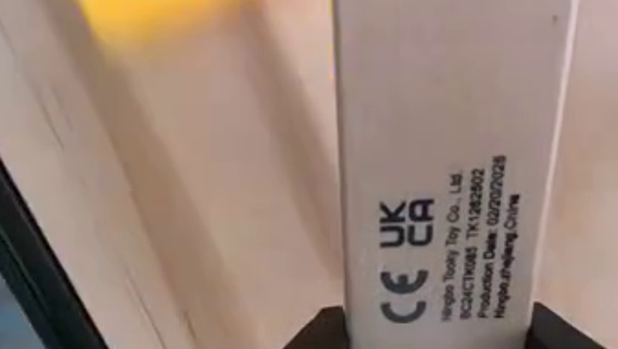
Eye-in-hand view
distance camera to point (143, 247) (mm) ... 176
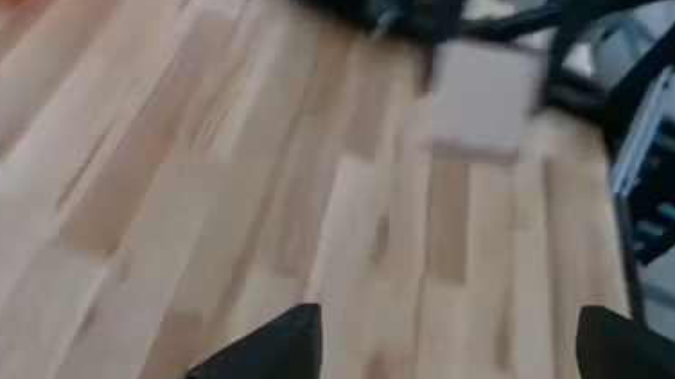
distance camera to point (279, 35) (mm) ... 609
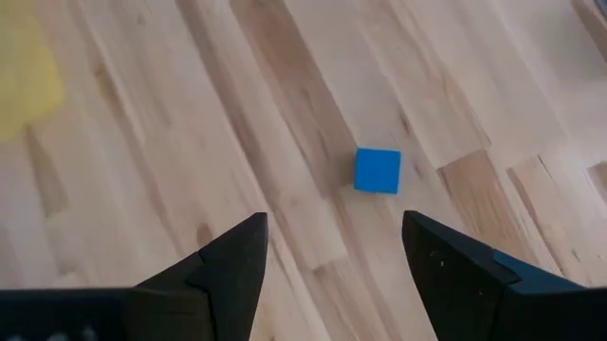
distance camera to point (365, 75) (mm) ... 245
